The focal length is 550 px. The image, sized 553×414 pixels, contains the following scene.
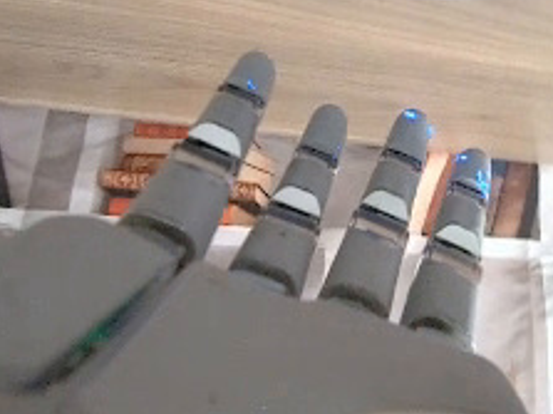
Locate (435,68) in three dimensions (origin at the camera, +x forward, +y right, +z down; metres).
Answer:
(0.353, 0.107, -0.086)

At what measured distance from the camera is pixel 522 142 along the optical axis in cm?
42.9

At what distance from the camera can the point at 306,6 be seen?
12.65 inches

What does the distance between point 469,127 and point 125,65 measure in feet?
0.861

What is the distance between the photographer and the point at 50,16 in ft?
1.267

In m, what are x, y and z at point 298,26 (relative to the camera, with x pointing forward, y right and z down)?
(0.342, 0.016, -0.104)

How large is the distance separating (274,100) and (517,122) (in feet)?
0.627

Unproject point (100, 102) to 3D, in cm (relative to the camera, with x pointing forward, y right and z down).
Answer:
(49.9, -13.9, -8.2)

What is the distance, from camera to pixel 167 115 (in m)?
0.508

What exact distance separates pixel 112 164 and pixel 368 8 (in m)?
0.312

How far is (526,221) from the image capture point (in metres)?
0.510

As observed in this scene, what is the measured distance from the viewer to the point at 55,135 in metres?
0.557

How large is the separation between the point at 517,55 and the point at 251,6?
0.542ft

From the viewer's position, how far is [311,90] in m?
0.412

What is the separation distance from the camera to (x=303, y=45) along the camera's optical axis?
1.177 feet

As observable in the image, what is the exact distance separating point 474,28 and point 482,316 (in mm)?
273

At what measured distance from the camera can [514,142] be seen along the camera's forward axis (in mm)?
431
